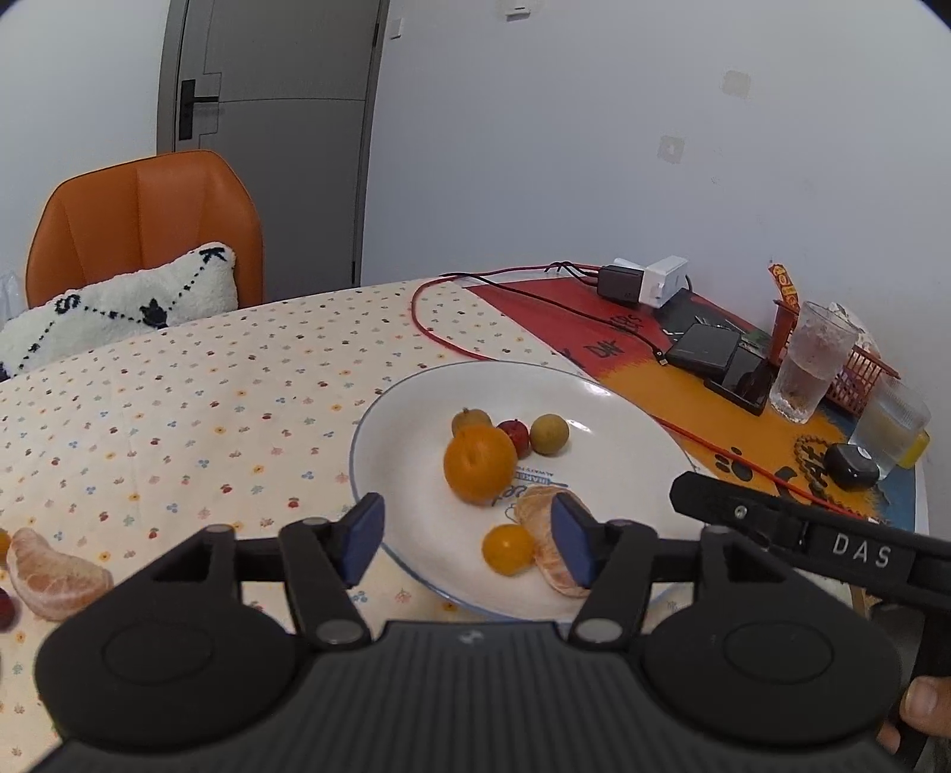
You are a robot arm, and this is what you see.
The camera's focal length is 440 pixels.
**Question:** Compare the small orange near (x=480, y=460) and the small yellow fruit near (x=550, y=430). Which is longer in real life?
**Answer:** The small orange

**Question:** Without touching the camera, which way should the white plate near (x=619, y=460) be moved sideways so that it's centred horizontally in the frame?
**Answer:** Left

